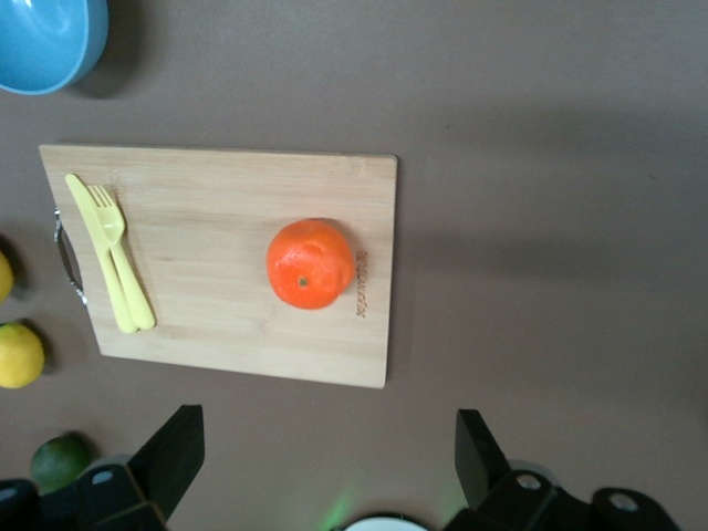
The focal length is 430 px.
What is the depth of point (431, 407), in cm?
47.2
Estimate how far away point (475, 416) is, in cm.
14.2
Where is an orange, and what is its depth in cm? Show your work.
Location: (310, 263)
Opposite edges: (292, 224), (328, 305)
Span in pixels = √((328 - 292)² + (305 - 224)²) = 89 px
Actual span ≈ 7.4 cm
Distance from the camera = focal length × actual span / span in pixels = 430 × 7.4 / 89 = 35.8 cm
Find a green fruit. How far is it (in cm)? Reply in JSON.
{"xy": [59, 458], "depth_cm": 55.6}
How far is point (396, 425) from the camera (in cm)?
49.0
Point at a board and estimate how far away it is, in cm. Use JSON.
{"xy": [222, 221], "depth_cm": 39.8}
